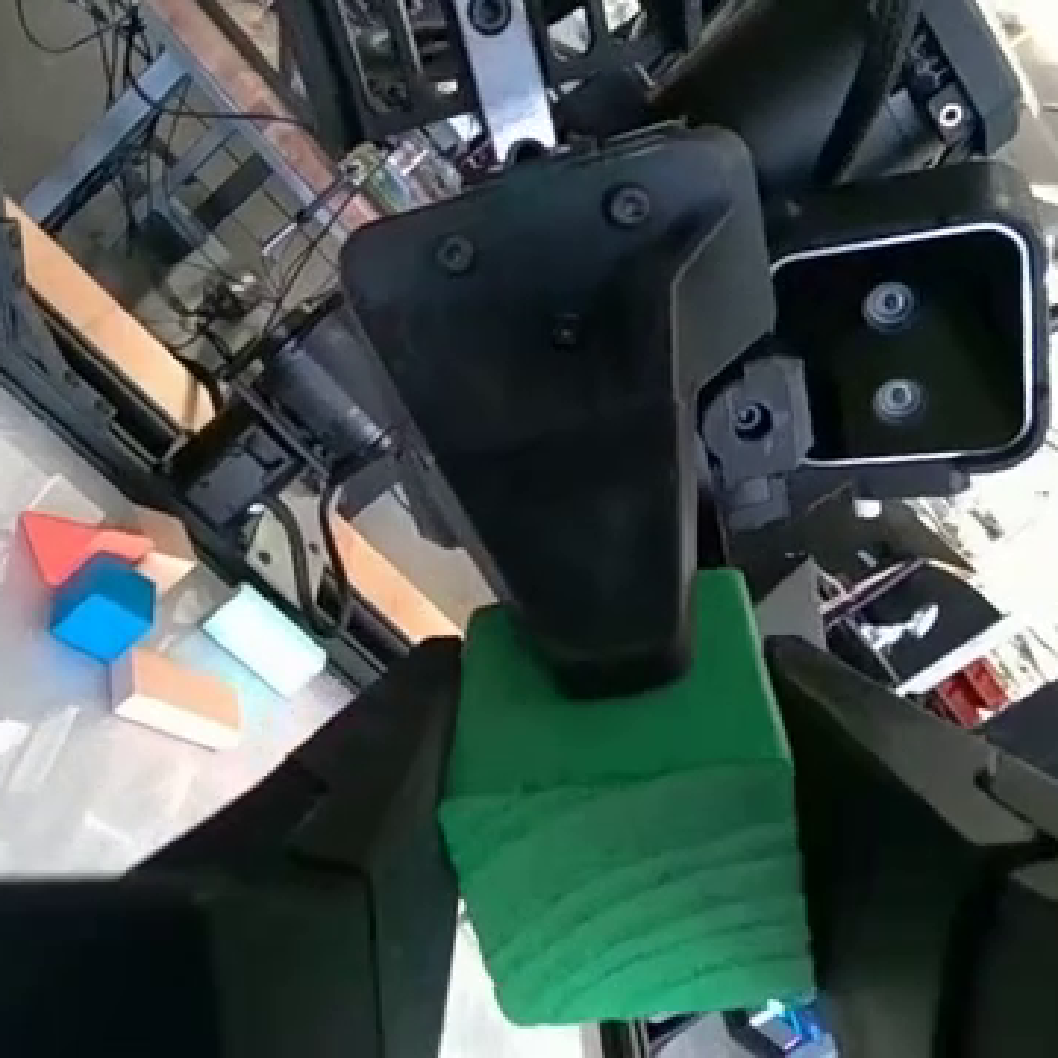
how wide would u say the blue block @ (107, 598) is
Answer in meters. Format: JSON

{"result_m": 0.041}

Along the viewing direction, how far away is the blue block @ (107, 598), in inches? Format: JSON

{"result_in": 15.6}

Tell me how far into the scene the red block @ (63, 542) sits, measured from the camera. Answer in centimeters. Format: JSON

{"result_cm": 42.3}

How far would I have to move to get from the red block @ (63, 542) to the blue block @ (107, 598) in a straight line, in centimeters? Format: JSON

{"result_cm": 4.7}

